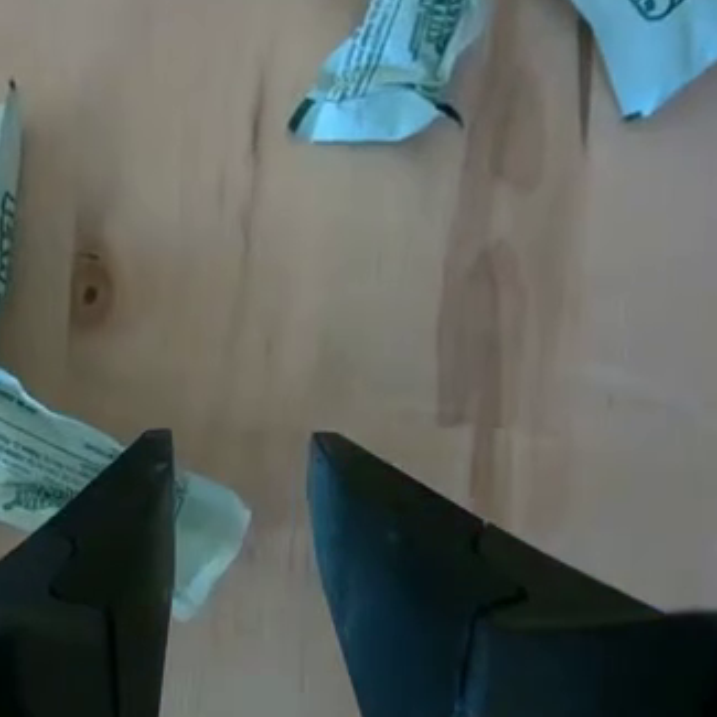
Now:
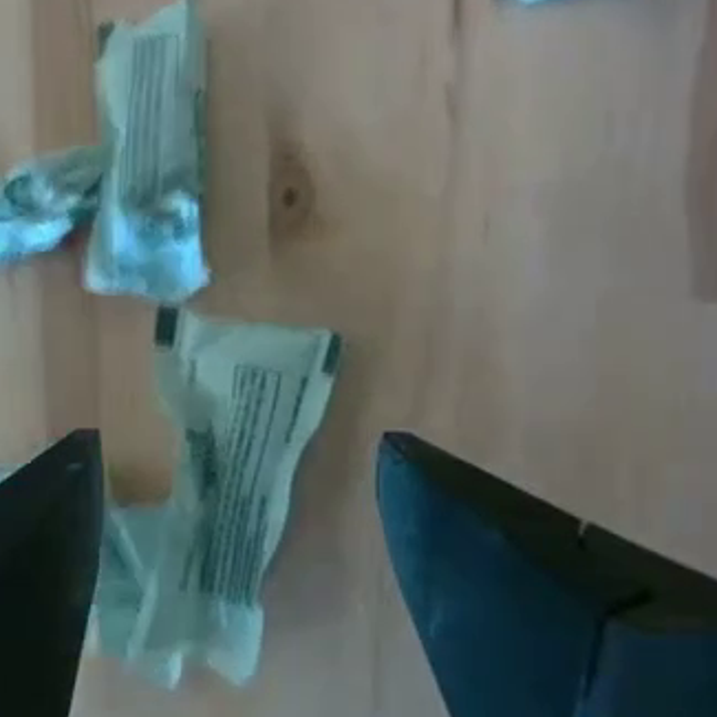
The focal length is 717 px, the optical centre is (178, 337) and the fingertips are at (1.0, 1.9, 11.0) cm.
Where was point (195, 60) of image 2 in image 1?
[7, 162]
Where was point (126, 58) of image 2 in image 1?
out of view
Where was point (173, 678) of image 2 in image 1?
out of view
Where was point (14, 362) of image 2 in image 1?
out of view
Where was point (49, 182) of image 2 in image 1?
out of view
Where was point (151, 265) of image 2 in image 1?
out of view
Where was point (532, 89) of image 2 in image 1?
[315, 219]
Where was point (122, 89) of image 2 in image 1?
out of view
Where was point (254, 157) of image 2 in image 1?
[60, 252]
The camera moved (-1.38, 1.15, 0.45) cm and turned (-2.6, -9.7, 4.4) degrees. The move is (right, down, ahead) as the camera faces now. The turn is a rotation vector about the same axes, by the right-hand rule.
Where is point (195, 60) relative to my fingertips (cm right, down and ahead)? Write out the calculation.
Same point in image 1: (7, 162)
Lens distortion: small
With the camera's turn undone = (7, 162) rotated by (2.6, 9.7, -4.4) degrees = (116, 141)
Disparity in y = 141 - 60 = 81 px
Pixels from centre = 141 - 337 = -196 px
Depth = (focal length * move down - pixels from centre * move ahead) / disparity = (717 * 1.15 - (-196) * 0.45) / 81 = (824.55 - (-88.2)) / 81 = 912.75 / 81 = 11.3 cm
Right of the camera = (x - centre x) * depth / focal length = (195 - 178) * 11.3 / 717 = 0.3 cm
Down from the camera = (y - centre y) * depth / focal length = (60 - 337) * 11.3 / 717 = -4.4 cm
Offset = (right, down, depth) - fingertips = (0.3, -4.4, 11.3) - (1.0, 1.9, 11.0) = (-0.7, -6.3, 0.3) cm
Is that point where the fingertips would close? no
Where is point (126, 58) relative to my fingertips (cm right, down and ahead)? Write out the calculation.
Same point in image 1: out of view, so can't triangulate
Estimated depth: about 12.2 cm
Right of the camera = (x - centre x) * depth / focal length = (126 - 178) * 12.2 / 717 = -0.9 cm
Down from the camera = (y - centre y) * depth / focal length = (58 - 337) * 12.2 / 717 = -4.7 cm
Offset = (right, down, depth) - fingertips = (-0.9, -4.7, 12.2) - (1.0, 1.9, 11.0) = (-1.9, -6.6, 1.2) cm
Is that point where the fingertips would close? no
